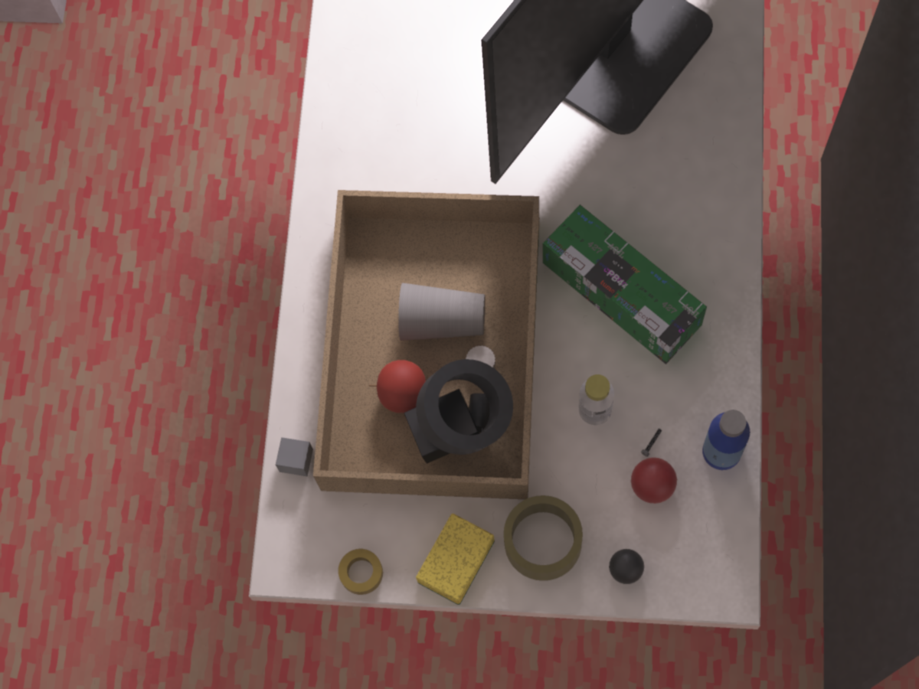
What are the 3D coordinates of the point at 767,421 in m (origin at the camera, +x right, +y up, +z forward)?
(0.523, -0.131, 2.798)

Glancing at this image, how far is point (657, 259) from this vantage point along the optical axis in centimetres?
215.1

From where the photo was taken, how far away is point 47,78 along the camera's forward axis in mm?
3080

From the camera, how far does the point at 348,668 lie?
269.6 centimetres

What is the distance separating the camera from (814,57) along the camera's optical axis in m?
3.019

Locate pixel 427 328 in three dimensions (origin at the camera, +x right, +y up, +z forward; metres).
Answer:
(-0.040, 0.020, 2.073)

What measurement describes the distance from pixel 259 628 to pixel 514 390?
0.849 meters

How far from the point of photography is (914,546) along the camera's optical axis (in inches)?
79.57

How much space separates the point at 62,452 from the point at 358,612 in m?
0.587

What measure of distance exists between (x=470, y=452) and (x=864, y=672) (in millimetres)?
716

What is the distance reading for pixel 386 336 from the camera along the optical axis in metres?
2.130

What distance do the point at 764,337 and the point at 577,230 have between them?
853 mm

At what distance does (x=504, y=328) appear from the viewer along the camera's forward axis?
2.126 metres

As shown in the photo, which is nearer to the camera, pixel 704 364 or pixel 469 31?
pixel 704 364

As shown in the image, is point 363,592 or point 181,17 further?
point 181,17

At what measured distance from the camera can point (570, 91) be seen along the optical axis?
2.140 meters

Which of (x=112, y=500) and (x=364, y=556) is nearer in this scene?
(x=364, y=556)
